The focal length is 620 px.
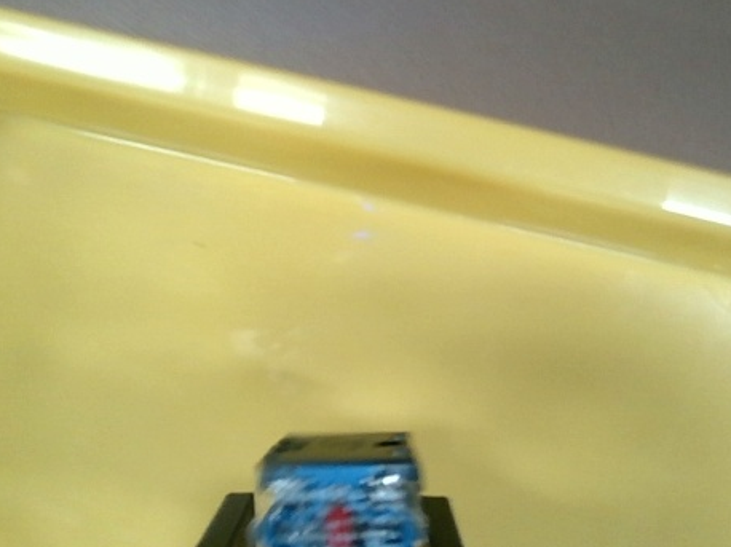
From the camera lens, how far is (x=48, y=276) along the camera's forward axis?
192 millimetres

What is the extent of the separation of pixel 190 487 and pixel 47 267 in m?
0.082

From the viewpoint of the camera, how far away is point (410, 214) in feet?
0.615

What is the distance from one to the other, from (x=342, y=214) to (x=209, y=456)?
8.8 cm

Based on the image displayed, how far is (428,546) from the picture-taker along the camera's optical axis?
130 mm

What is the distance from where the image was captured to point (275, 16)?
183 millimetres

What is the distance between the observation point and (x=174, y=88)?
16.3 centimetres

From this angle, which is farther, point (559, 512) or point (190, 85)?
point (559, 512)

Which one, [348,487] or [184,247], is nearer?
[348,487]

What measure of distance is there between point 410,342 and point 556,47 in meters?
0.097

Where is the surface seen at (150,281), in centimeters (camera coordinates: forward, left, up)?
(19.1, 6.6, -0.3)

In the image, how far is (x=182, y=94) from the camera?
0.163 metres

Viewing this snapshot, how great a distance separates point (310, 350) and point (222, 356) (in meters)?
0.028

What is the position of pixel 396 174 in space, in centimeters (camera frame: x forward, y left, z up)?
(17.4, -0.9, 2.8)

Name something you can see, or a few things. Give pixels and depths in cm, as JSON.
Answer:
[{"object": "button", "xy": [340, 519], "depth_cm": 13.7}, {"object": "tray floor", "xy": [506, 321], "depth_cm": 19.0}]

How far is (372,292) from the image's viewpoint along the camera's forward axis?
0.190m

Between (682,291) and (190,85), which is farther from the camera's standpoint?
(682,291)

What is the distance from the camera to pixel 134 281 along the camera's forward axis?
191mm
